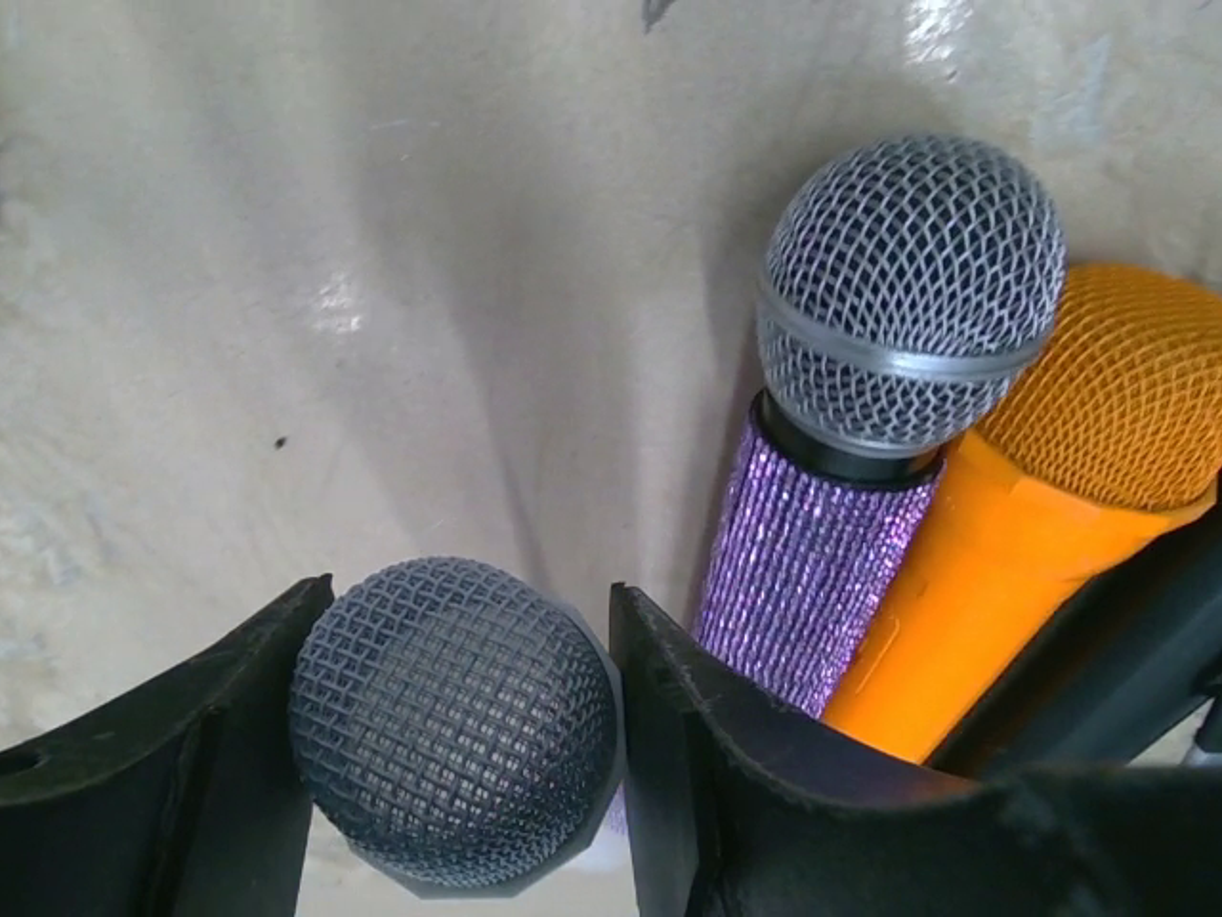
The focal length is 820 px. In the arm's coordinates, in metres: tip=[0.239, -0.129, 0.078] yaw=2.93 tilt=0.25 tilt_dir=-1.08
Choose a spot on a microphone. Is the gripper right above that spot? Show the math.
Microphone: pixel (453, 723)
Where the gripper would land: (472, 600)
Offset right in the image ≈ 0.005 m (measured parallel to the ground, though from here the point appears left of the landing spot)
Offset up in the image ≈ 0.019 m (measured parallel to the ground, though from here the point appears below the landing spot)
Image right, in the arm's axes = (cos(yaw), sin(yaw)) = (cos(2.93), sin(2.93)) = (-0.978, 0.210)
Image up, in the arm's axes = (-sin(yaw), cos(yaw)) = (-0.210, -0.978)
Move = offset right × image right + offset up × image up = 0.005 × (-0.978, 0.210) + 0.019 × (-0.210, -0.978) = (-0.009, -0.018) m
New position = tip + move = (0.239, -0.129) + (-0.009, -0.018) = (0.230, -0.147) m
Distance to move = √((-0.009)² + (-0.018)²) = 0.02012 m
Lined up (within 0.02 m)? 0.02012 ≥ 0.02, so no
